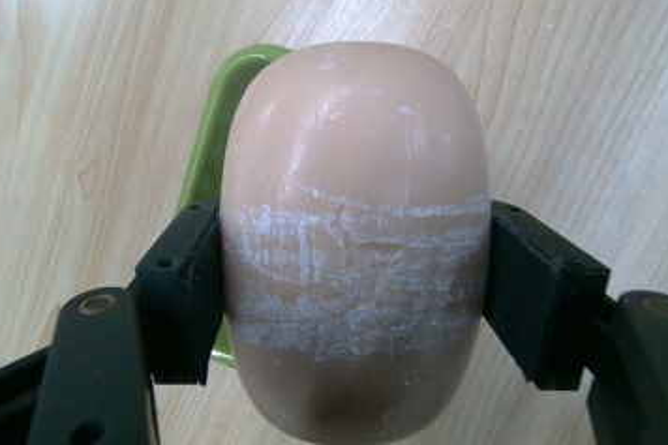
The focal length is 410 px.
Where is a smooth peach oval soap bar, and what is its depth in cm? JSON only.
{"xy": [355, 207], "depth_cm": 7.1}
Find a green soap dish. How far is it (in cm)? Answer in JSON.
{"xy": [239, 68], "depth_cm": 14.4}
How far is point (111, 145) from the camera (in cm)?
20.9
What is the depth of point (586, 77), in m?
0.17
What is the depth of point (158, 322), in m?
0.07
